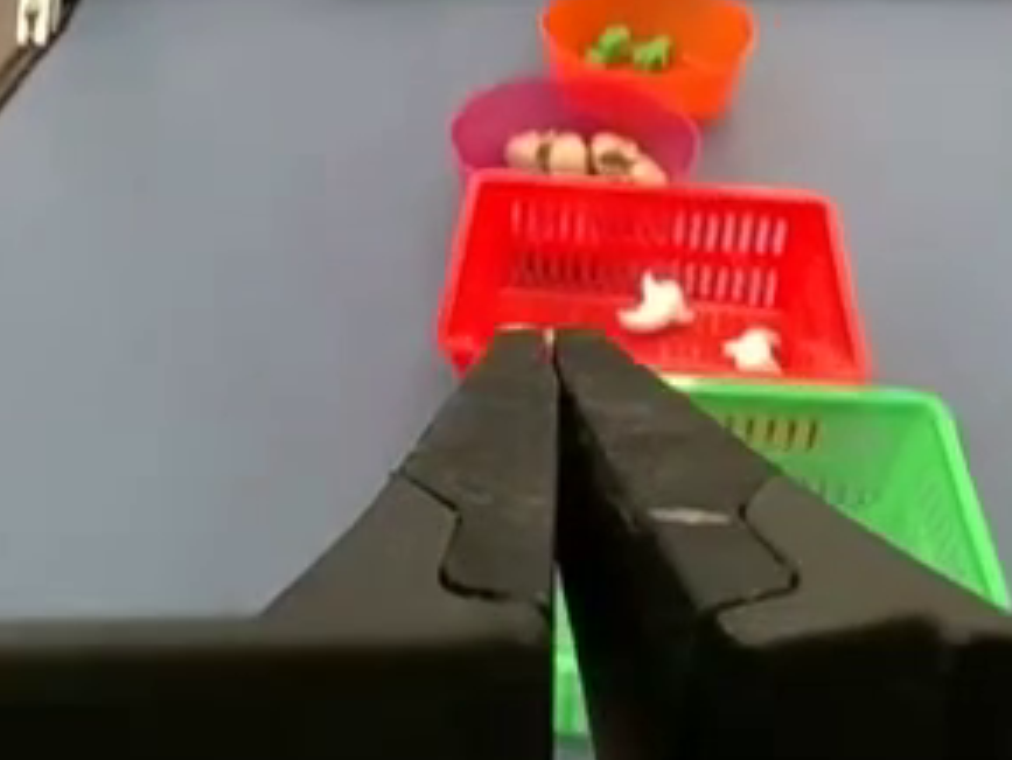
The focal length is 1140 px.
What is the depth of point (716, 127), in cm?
62.0
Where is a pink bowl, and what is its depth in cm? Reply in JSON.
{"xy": [520, 106], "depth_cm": 58.0}
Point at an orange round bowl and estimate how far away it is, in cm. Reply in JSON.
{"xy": [667, 5], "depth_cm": 66.8}
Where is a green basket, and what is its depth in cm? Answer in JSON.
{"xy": [863, 443], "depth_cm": 38.4}
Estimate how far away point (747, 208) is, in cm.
47.5
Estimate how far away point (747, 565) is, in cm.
6.3
